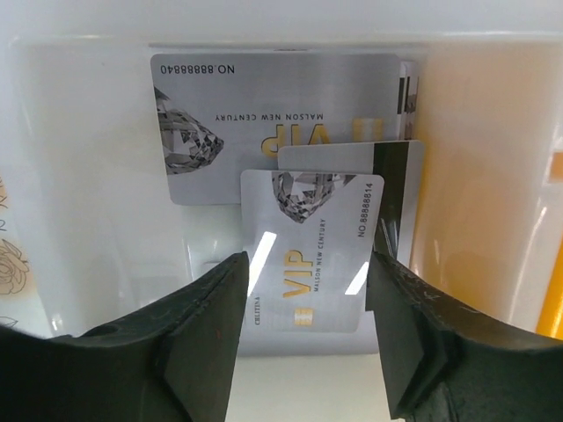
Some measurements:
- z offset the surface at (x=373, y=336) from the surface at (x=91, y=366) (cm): 14.4
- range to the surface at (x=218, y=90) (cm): 15.0
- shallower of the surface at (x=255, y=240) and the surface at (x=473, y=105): surface at (x=473, y=105)
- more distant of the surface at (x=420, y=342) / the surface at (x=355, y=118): surface at (x=355, y=118)
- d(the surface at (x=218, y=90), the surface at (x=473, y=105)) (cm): 10.1
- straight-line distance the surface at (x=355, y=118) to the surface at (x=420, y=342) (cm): 9.8
